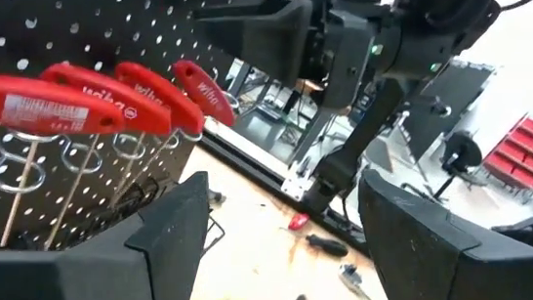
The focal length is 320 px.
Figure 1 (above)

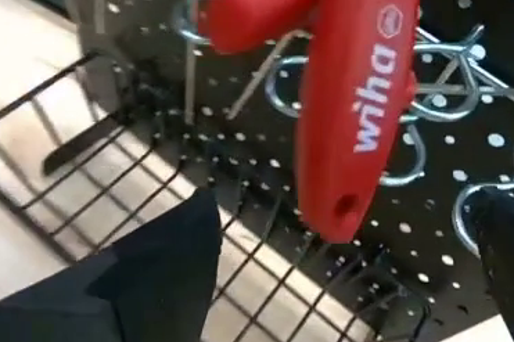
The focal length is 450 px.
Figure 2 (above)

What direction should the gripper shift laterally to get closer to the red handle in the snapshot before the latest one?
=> Left
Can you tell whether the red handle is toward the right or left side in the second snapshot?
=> Right
